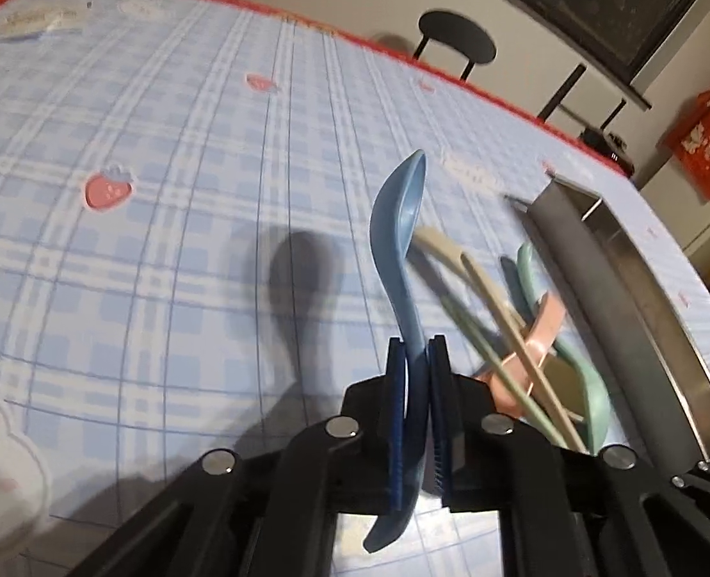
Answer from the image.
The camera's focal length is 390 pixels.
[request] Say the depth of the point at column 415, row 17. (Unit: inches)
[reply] 40.0
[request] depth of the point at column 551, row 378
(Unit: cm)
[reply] 18.5
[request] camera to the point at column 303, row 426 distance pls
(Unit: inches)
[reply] 5.4
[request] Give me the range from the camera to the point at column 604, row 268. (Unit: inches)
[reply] 9.5
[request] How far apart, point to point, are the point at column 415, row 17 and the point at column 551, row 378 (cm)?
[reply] 122.1
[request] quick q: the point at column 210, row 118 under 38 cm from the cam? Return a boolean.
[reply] True
